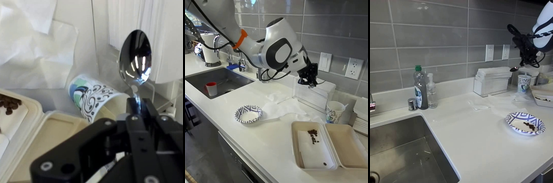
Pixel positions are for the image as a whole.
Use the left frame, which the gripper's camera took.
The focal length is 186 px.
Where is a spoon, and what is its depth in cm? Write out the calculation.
Position in the image: (135, 56)
Edges: (119, 71), (150, 71)
Span in pixels = 150 - 119 = 31 px
Physical span ≈ 3.1 cm
Depth = focal length * physical span / span in pixels = 186 * 3.1 / 31 = 18.6 cm
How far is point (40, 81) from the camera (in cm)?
33.2
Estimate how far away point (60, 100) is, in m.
0.380
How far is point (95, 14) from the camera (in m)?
0.333
